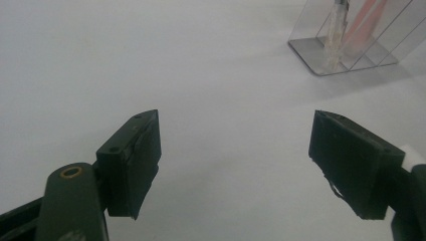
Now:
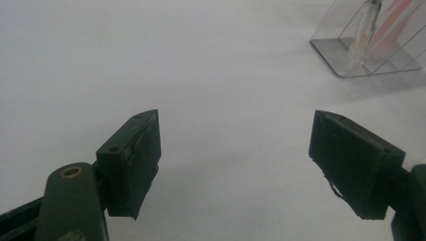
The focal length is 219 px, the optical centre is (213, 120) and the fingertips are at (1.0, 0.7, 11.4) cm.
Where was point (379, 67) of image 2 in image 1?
[355, 63]
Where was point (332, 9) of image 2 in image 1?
[305, 10]
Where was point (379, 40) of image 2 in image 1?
[349, 38]
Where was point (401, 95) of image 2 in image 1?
[379, 90]
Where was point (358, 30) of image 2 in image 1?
[329, 30]
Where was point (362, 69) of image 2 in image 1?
[339, 66]
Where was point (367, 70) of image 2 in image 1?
[344, 67]
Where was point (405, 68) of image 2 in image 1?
[382, 63]
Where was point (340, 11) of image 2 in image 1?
[312, 12]
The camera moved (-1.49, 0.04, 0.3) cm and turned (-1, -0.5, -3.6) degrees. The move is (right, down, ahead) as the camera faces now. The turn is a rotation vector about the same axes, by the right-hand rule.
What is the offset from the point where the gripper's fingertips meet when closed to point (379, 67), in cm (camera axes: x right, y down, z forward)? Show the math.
Match in image 1: (355, 63)
Lens distortion: small
Corrected for the turn = (355, 63) rotated by (1, 0.5, 3.6) degrees = (362, 68)
Shift in x = 362 - 379 = -17 px
Pixels from centre = 362 - 213 = 149 px
Depth = (focal length · move right - pixels from centre · move ahead) / shift = (219 · (-1.49) - 149 · 0.3) / (-17) = (-326.31 - 44.7) / (-17) = -371.01 / (-17) = 21.8 cm
Right of the camera ≈ 16.8 cm
Down from the camera ≈ -5.3 cm
Offset = (right, down, depth) - fingertips = (16.8, -5.3, 21.8) - (1.0, 0.7, 11.4) = (15.8, -6.0, 10.4) cm
Would the fingertips close on that exact spot? no
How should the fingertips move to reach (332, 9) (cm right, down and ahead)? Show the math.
Match in image 1: (305, 10)
Lens distortion: small
Corrected for the turn = (305, 10) rotated by (1, 0.5, 3.6) degrees = (315, 11)
Shift in x = 315 - 332 = -17 px
Pixels from centre = 315 - 213 = 102 px
Depth = (focal length · move right - pixels from centre · move ahead) / shift = (219 · (-1.49) - 102 · 0.3) / (-17) = (-326.31 - 30.6) / (-17) = -356.91 / (-17) = 21.0 cm
Right of the camera ≈ 11.6 cm
Down from the camera ≈ -10.8 cm
Offset = (right, down, depth) - fingertips = (11.6, -10.8, 21.0) - (1.0, 0.7, 11.4) = (10.6, -11.5, 9.6) cm
Would the fingertips close on that exact spot? no
